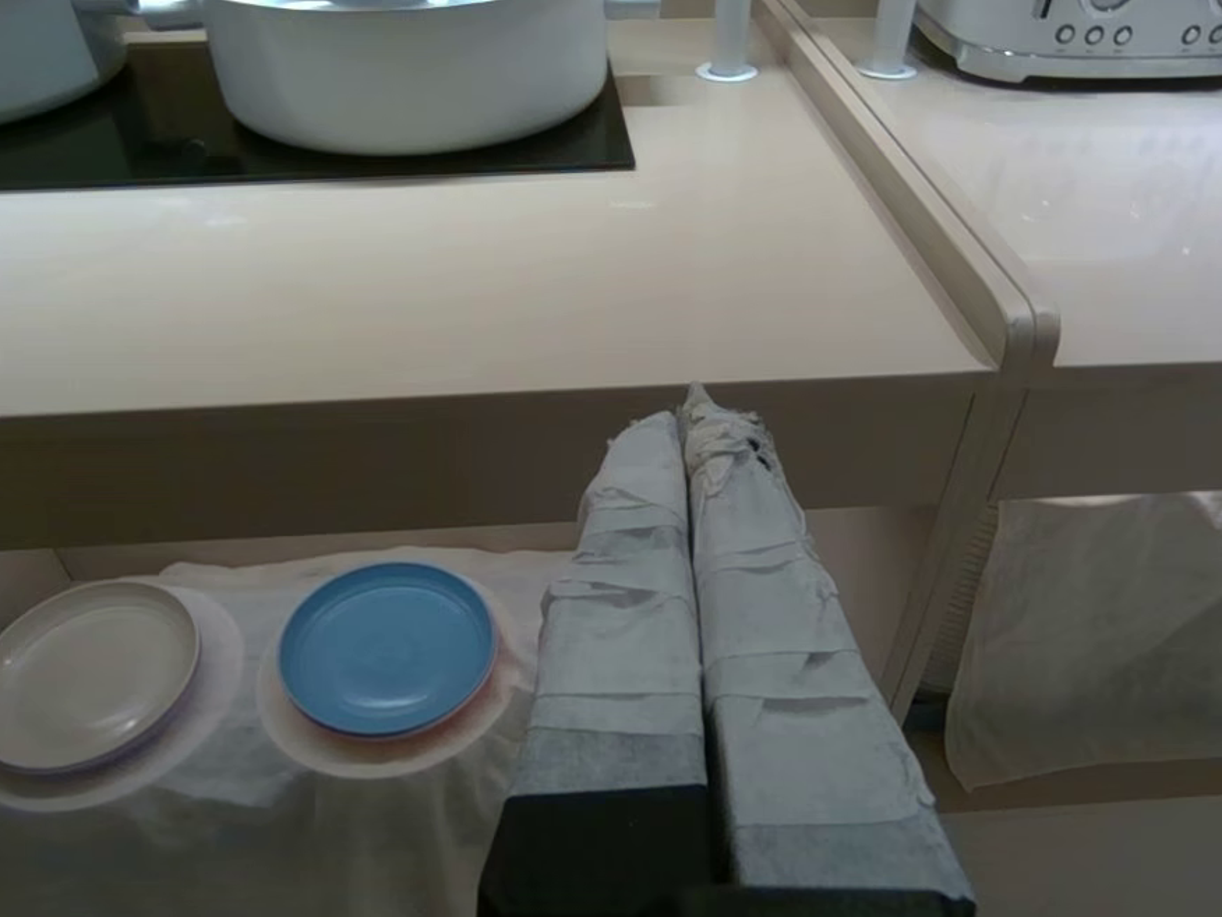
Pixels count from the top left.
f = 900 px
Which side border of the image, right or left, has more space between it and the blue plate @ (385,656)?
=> Right
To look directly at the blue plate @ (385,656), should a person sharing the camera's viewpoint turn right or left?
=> Left
